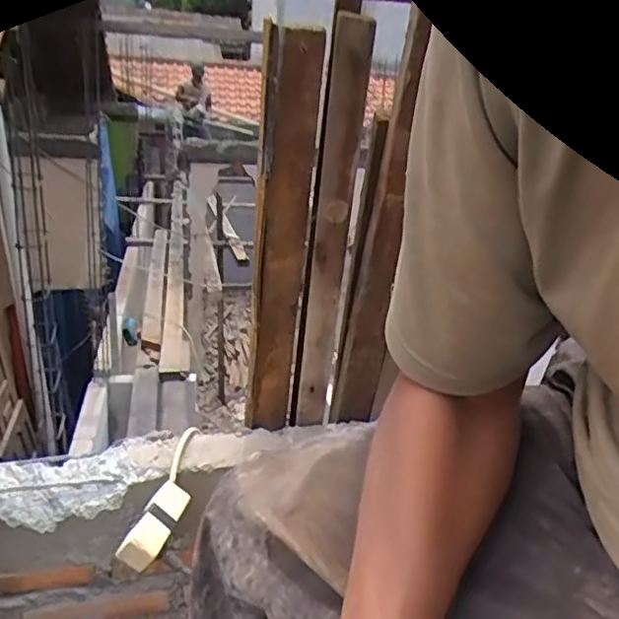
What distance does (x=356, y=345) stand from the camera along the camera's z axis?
94.4 centimetres

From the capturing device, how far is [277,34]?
684 millimetres

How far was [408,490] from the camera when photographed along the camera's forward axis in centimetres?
39.8

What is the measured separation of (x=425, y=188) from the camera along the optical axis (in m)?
0.35

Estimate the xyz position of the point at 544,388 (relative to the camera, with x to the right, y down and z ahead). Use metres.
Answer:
(0.190, 0.064, 0.510)

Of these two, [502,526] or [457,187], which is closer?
[457,187]

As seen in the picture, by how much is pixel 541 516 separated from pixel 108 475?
64.3cm

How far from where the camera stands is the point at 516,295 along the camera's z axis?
1.112 ft

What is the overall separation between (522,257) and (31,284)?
1.87 metres

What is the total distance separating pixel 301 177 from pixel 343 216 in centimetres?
7.4

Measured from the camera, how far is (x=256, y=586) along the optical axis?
45.8 centimetres

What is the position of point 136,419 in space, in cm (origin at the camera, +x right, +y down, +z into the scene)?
(-77.0, 48.9, 280.8)

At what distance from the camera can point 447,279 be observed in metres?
0.35

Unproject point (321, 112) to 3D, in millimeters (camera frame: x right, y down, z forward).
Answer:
(14, -229, 735)

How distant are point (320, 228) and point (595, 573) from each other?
53.4 cm

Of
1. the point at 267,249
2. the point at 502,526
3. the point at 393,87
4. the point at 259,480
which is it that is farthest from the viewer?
the point at 267,249

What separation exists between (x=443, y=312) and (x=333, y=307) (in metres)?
0.53

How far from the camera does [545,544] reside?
0.42 metres

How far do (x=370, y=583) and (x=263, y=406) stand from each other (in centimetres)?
63.1

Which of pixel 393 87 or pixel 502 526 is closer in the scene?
pixel 502 526

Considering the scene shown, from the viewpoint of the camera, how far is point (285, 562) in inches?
18.39

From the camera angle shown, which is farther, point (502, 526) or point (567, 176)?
point (502, 526)

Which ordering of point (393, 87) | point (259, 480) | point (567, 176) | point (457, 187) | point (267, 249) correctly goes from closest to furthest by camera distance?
point (567, 176) < point (457, 187) < point (259, 480) < point (393, 87) < point (267, 249)
